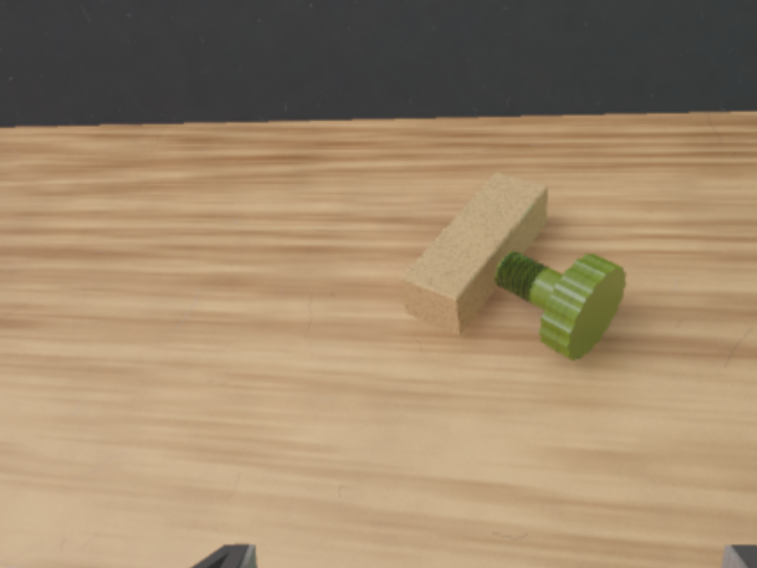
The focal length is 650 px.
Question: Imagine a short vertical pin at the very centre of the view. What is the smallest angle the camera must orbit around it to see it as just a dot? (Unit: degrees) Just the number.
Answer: 46

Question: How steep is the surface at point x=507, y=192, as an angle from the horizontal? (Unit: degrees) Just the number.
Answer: 0

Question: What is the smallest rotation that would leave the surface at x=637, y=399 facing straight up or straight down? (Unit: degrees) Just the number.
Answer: 0

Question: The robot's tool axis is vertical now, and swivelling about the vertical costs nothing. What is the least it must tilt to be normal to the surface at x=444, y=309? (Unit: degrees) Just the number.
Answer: 90

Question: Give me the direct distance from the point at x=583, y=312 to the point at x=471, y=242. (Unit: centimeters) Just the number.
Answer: 6.2

